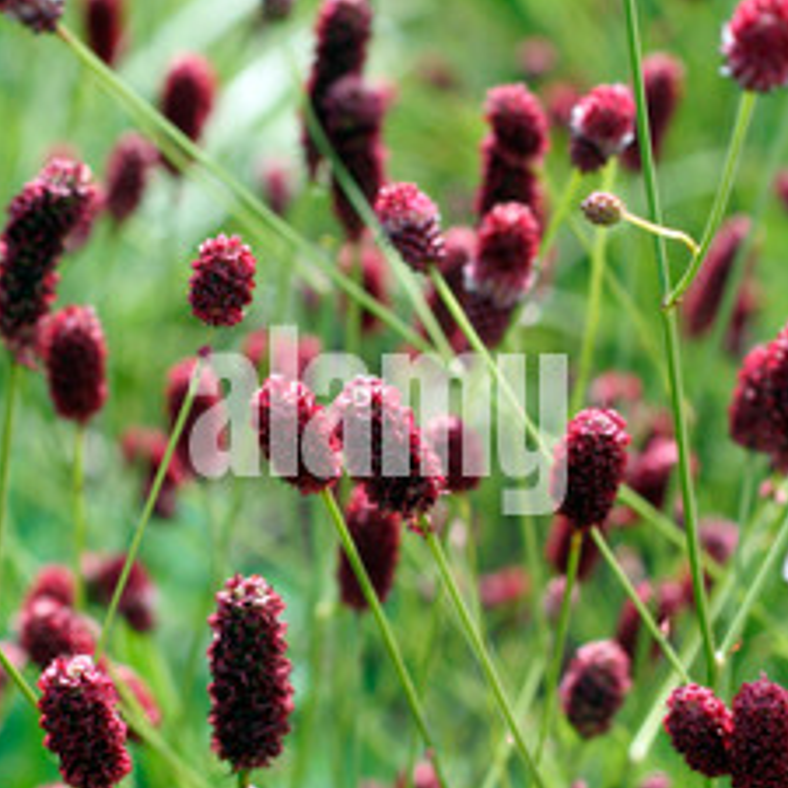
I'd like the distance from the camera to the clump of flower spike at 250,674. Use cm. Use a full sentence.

From the lens, the clump of flower spike at 250,674 is about 30.6 cm away.

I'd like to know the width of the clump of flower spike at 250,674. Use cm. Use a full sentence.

A grasp on the clump of flower spike at 250,674 requires a jaw opening of about 1.0 cm.

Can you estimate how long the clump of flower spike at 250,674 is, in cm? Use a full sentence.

At full length, the clump of flower spike at 250,674 measures close to 2.5 cm.

